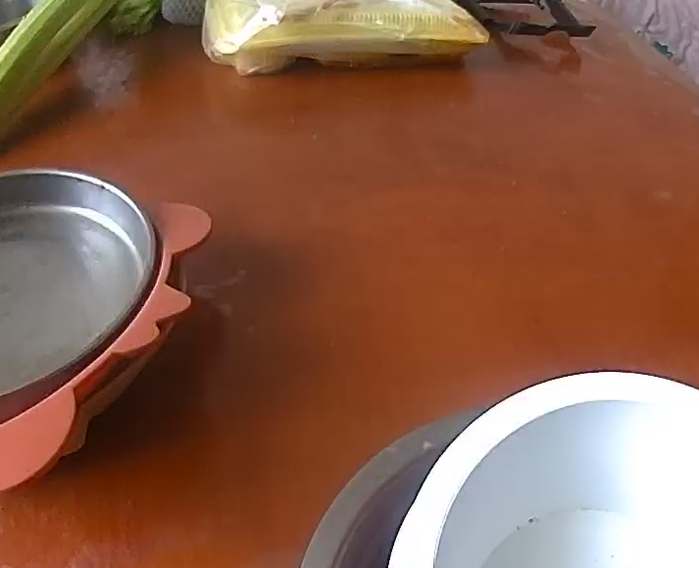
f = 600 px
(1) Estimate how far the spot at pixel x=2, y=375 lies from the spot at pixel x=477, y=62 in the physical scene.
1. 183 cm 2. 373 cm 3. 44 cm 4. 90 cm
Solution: 3. 44 cm
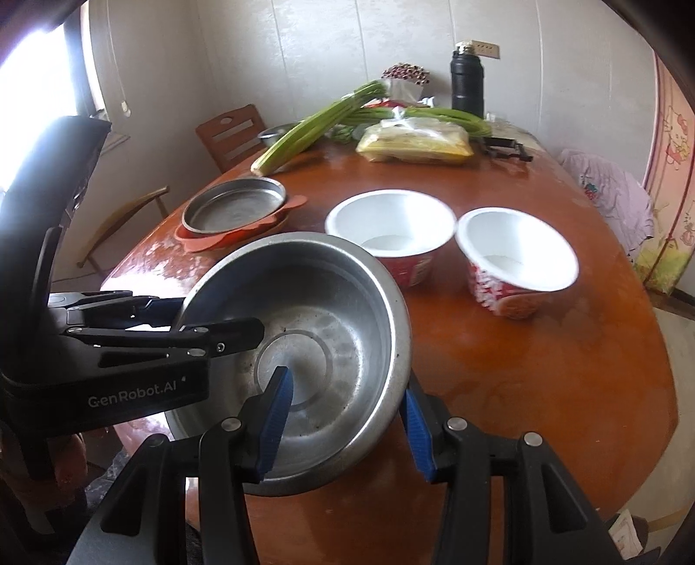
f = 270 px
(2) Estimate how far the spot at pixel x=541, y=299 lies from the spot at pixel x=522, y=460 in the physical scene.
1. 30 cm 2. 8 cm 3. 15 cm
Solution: 3. 15 cm
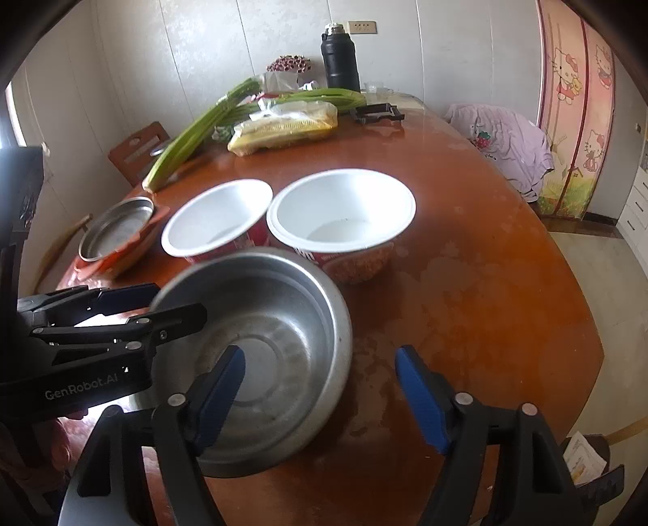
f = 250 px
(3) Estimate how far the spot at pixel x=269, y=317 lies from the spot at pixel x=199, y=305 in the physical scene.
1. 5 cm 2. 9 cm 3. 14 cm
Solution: 1. 5 cm
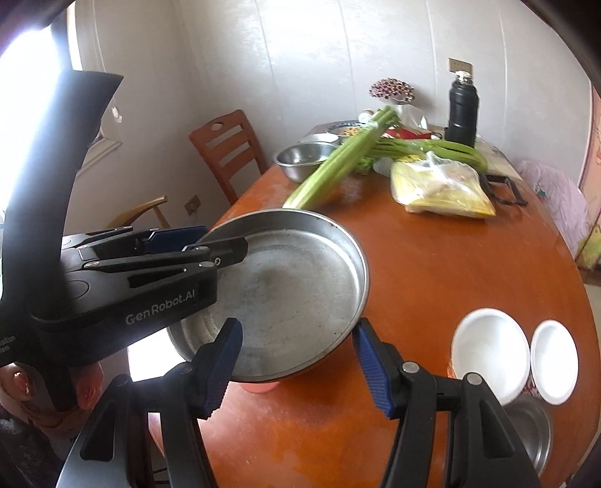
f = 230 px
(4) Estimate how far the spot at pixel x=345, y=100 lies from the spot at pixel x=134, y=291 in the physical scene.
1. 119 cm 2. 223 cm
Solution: 1. 119 cm
